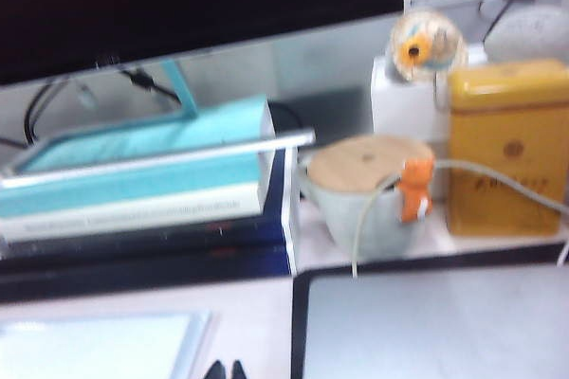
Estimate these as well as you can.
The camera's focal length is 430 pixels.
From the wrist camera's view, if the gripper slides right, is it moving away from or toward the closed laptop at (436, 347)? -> toward
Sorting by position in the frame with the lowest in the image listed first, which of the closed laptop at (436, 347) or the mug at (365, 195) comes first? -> the closed laptop
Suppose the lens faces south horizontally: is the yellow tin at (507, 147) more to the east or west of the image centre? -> west
